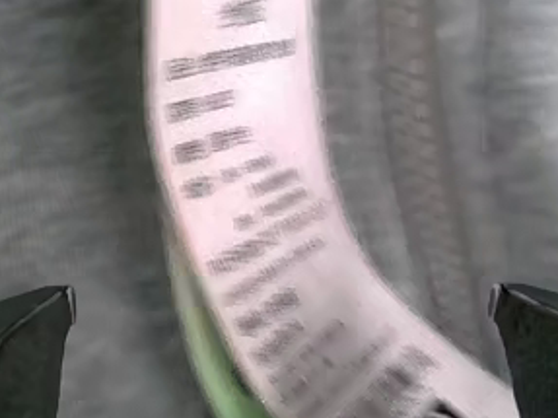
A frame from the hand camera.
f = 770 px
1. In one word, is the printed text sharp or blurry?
Blurry
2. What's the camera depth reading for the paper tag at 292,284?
4.5 inches
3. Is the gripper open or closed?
The gripper is open, with its two fingers well apart.
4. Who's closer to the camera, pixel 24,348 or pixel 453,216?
pixel 24,348
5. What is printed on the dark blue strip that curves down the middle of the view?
The strip is whitish pink, not dark blue; its print is unreadable.
